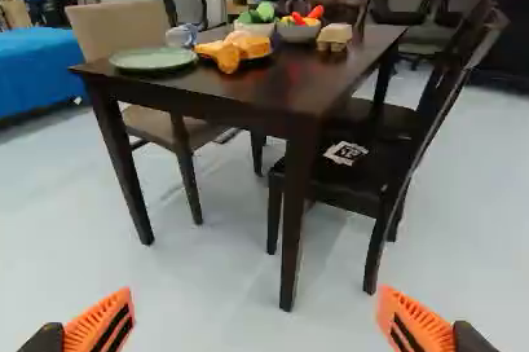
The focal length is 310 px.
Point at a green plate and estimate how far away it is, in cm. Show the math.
Pixel: (132, 62)
Opposite edges: (111, 62), (197, 57)
Size in the image = √((197 - 111)² + (62 - 57)²) = 86 px
Actual size ≈ 24.7 cm
Depth = focal length × actual size / size in the image = 310 × 24.7 / 86 = 89.0 cm
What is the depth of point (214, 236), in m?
1.400
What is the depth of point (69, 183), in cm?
173.4
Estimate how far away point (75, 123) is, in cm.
234.6
